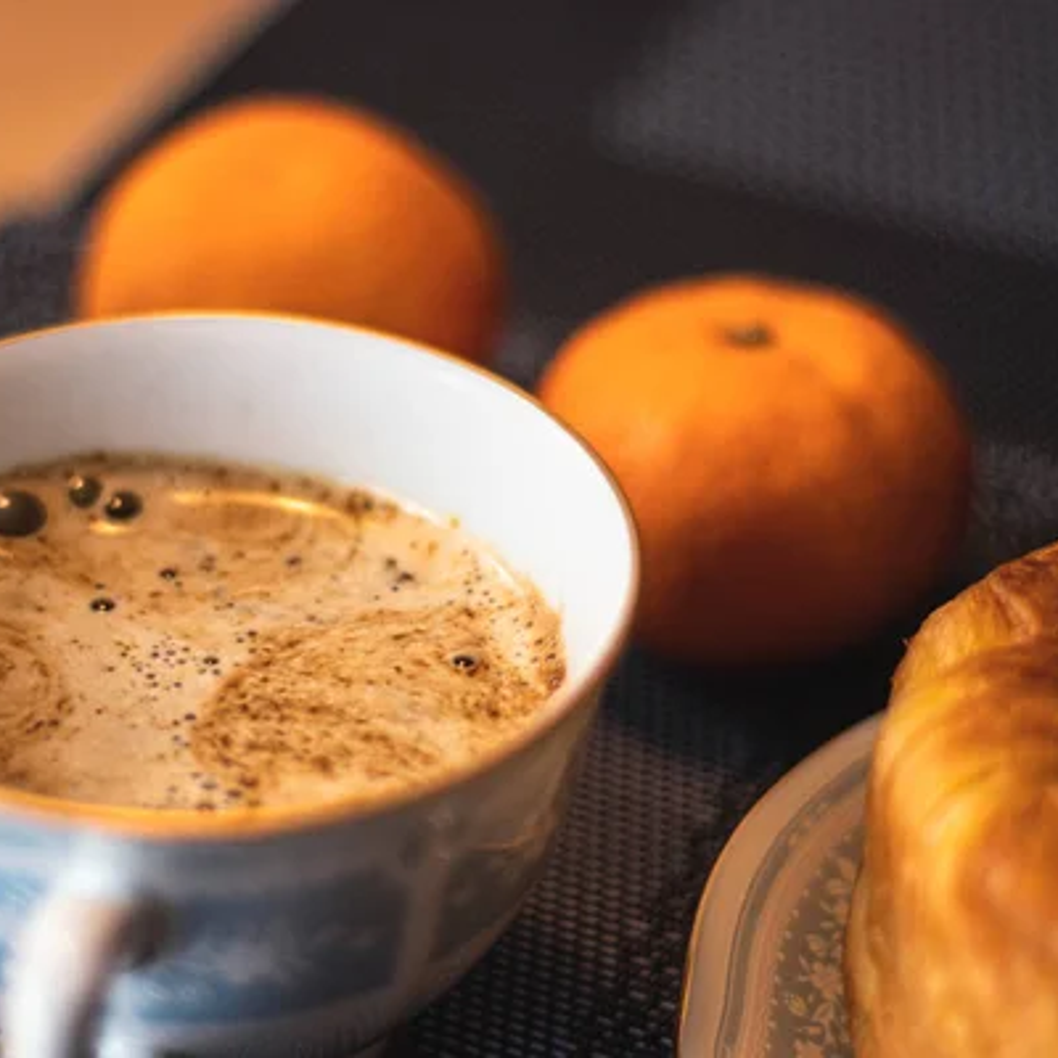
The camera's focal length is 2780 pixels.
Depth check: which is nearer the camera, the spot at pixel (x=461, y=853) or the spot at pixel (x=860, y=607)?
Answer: the spot at pixel (x=461, y=853)
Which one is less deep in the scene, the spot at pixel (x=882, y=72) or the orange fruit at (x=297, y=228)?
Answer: the orange fruit at (x=297, y=228)
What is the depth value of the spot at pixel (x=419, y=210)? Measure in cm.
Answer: around 39.3 cm
